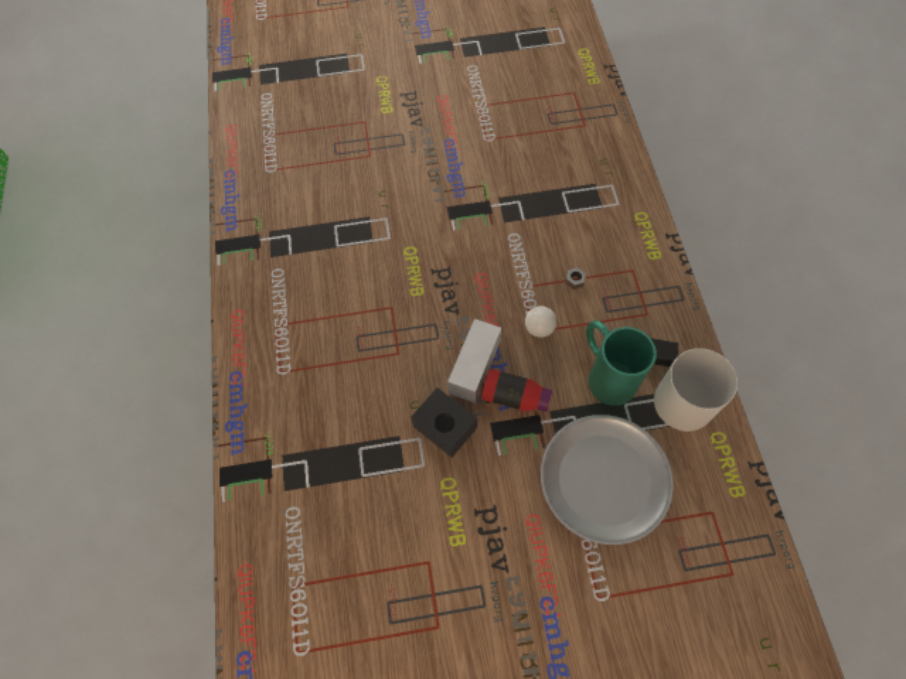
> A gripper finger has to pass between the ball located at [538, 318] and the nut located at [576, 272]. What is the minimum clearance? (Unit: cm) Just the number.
6.0
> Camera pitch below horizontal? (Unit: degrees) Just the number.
64
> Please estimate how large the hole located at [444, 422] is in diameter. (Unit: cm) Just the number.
2.6
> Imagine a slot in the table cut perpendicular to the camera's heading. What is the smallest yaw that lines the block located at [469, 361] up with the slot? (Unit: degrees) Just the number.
69
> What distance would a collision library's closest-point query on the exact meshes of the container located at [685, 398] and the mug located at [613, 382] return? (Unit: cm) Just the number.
2.3
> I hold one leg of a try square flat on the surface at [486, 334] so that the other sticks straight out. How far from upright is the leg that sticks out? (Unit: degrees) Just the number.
0
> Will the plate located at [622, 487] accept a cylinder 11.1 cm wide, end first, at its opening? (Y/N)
Y
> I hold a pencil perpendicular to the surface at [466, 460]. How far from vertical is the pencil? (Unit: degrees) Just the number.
0
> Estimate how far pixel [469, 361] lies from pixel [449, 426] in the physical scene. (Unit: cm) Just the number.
8.9
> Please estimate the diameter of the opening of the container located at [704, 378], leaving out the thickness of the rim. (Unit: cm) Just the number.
7.7
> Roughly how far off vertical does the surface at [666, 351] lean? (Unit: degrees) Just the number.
89
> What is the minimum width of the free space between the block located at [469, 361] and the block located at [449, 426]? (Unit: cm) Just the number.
1.4
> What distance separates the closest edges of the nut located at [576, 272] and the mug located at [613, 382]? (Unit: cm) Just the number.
9.1
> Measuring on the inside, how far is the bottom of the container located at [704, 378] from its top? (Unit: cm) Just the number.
7.7
